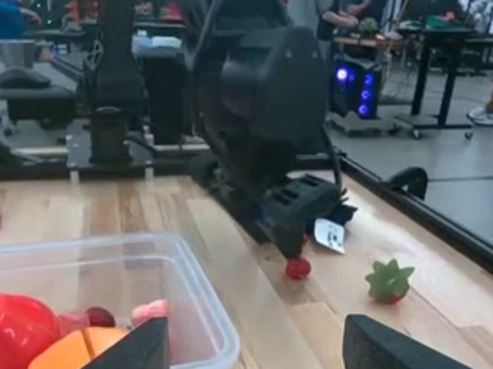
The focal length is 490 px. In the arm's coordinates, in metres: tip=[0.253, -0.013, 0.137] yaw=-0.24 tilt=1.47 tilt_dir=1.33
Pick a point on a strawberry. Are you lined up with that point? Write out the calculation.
Strawberry: at (387, 282)
Spot straight below the gripper: below the image
Offset right in the image ≈ 0.148 m
Offset up in the image ≈ 0.273 m
Image right, in the arm's axes = (cos(yaw), sin(yaw)) = (cos(-0.24), sin(-0.24)) = (0.971, -0.238)
Image up, in the arm's axes = (-sin(yaw), cos(yaw)) = (0.238, 0.971)
Move = offset right * image right + offset up * image up = 0.148 * (0.971, -0.238) + 0.273 * (0.238, 0.971) = (0.209, 0.230) m
Target = tip + move = (0.253, -0.013) + (0.209, 0.230) = (0.462, 0.217) m
Distance to move = sqrt(0.209^2 + 0.230^2) = 0.311 m
Lined up (within 0.02 m)? 0.311 >= 0.02, so no
